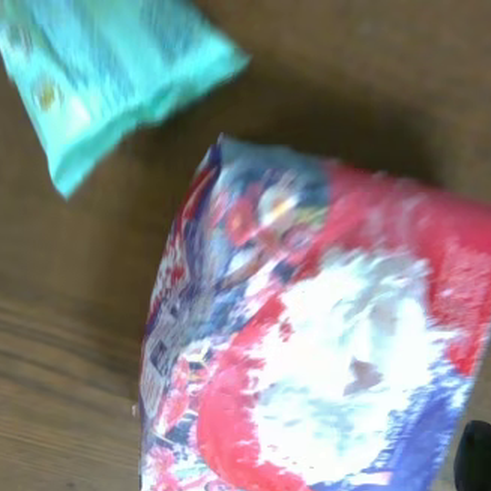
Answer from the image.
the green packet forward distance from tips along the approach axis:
9 cm
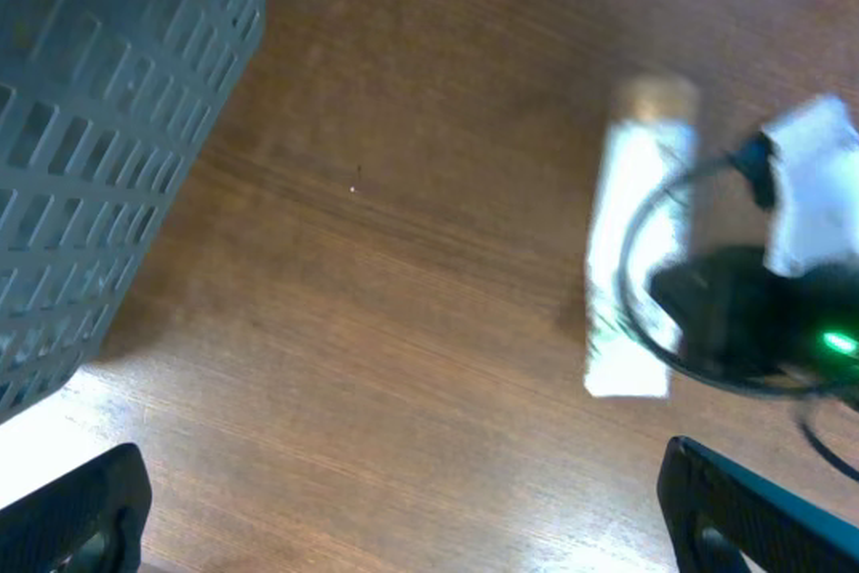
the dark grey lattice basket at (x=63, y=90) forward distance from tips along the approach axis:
14 cm
